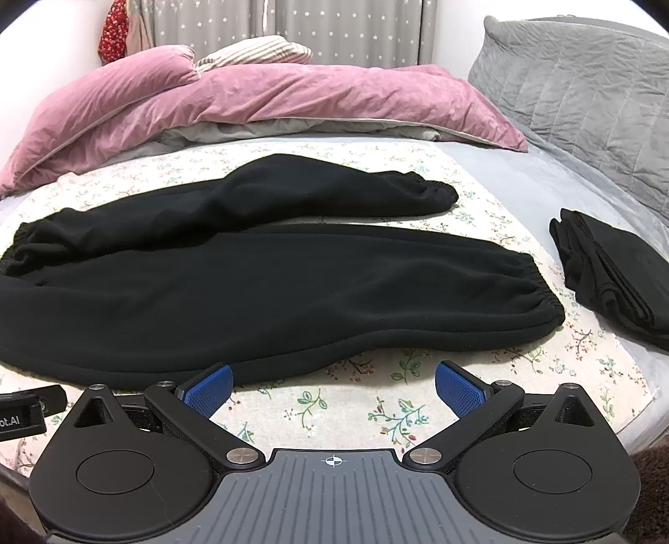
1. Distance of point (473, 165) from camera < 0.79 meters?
Yes.
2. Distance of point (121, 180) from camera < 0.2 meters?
No.
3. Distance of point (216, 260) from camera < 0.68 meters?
Yes.
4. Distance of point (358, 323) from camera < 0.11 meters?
No.
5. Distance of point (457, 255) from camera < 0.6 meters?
Yes.
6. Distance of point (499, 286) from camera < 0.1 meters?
No.
